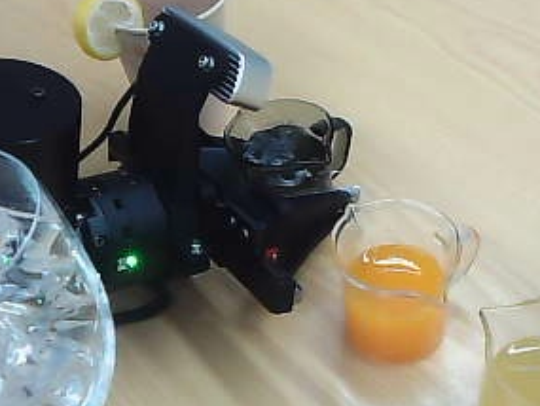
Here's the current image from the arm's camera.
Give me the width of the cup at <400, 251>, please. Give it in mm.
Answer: 54 mm
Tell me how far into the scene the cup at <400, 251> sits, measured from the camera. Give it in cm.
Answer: 40.9 cm
